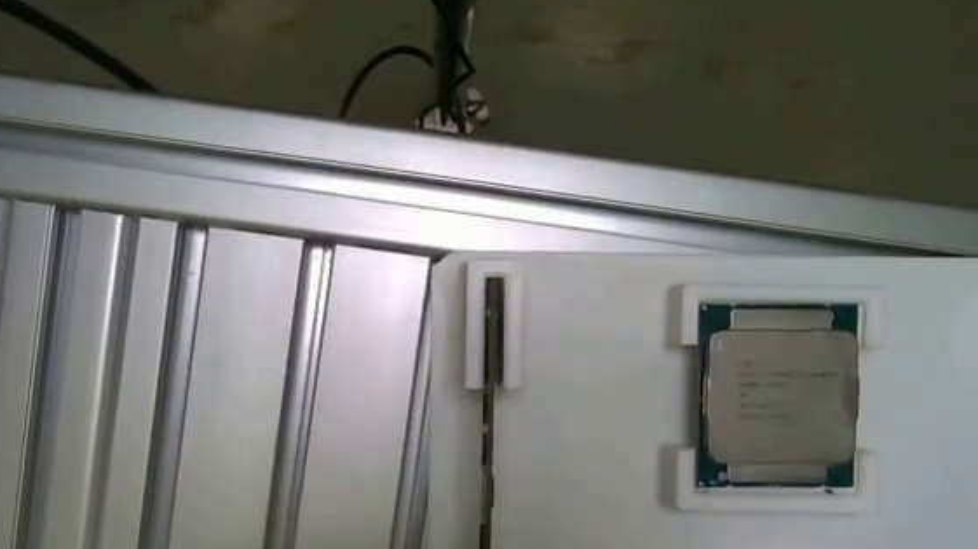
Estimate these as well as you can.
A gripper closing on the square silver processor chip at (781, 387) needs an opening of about 4.1 centimeters.
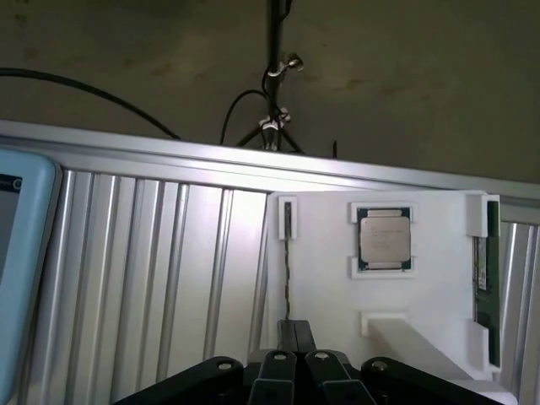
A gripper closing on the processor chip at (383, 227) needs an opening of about 4.2 centimeters.
